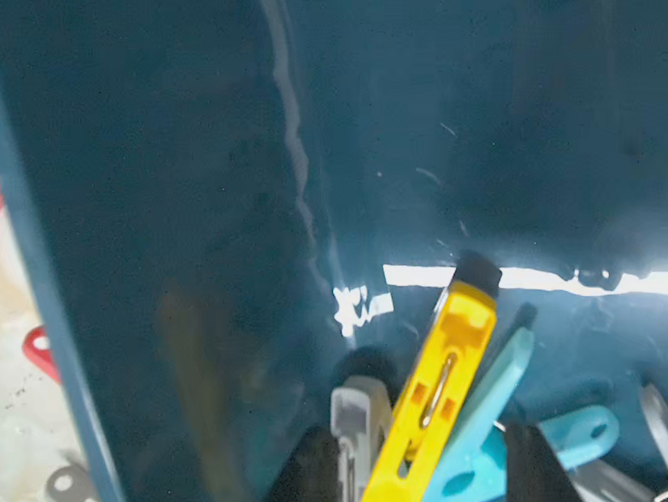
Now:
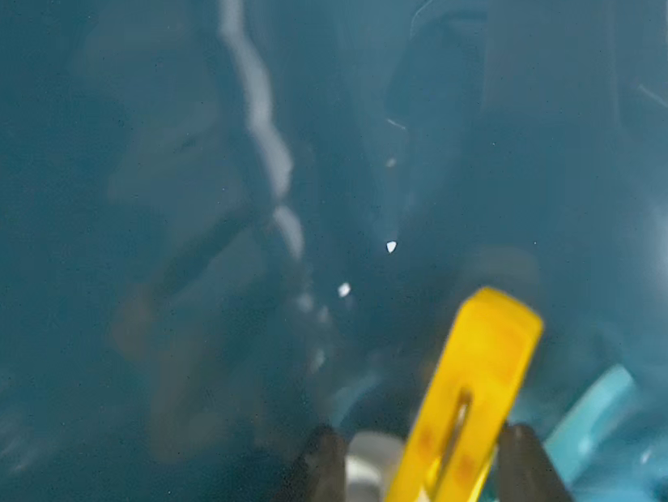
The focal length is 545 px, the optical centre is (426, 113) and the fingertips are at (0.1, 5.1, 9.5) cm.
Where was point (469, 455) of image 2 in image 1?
[450, 398]
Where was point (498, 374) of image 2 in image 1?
[473, 342]
